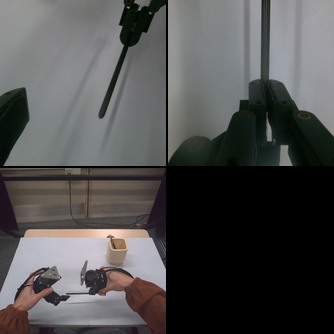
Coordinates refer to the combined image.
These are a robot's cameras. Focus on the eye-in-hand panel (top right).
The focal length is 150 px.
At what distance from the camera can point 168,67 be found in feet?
0.545

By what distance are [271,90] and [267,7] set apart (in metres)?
0.052

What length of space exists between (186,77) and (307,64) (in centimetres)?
13.3

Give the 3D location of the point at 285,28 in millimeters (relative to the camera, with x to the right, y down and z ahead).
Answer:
(37, -57, 157)

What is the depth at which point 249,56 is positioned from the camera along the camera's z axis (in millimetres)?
161

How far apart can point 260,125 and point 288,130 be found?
0.048 ft

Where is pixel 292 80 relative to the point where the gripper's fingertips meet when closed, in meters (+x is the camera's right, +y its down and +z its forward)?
(0.036, -0.009, 0.049)

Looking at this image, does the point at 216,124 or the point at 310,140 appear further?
the point at 216,124

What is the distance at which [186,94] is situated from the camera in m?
0.168

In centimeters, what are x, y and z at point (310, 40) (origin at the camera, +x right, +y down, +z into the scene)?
(6.3, -4.5, 15.7)

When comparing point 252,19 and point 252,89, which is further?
point 252,19

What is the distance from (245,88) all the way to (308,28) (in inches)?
3.64

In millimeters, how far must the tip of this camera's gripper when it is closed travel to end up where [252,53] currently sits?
62

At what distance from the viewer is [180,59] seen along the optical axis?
16.5 cm

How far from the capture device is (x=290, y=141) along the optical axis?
76 mm

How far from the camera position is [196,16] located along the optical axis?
16.0cm

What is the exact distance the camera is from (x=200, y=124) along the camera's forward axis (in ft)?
0.559

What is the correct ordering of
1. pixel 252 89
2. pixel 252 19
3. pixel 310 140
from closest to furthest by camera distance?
pixel 310 140, pixel 252 89, pixel 252 19

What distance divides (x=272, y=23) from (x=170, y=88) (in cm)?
13.3

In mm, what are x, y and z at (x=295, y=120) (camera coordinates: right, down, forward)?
(20, 17, 67)

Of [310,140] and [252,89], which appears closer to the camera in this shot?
[310,140]

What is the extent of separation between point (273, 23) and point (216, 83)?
0.289 feet

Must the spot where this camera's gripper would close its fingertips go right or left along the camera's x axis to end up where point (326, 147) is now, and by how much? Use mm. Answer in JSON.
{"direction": "right", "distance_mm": 17}

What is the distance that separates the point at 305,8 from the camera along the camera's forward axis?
0.154 m

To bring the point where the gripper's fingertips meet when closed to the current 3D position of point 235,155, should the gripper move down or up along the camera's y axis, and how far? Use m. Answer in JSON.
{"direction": "down", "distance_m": 0.017}

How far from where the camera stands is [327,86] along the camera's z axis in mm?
160

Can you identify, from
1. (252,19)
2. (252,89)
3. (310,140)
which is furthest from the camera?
(252,19)
